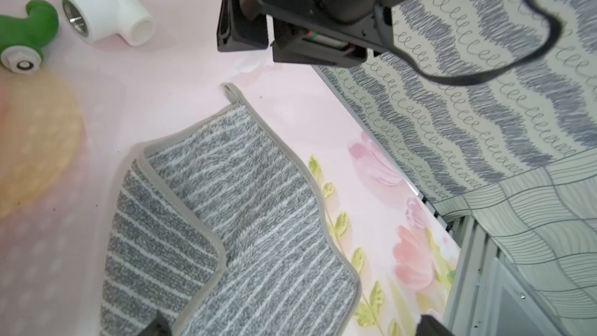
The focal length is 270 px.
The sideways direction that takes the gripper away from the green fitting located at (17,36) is right.
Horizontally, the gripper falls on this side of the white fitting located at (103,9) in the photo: right
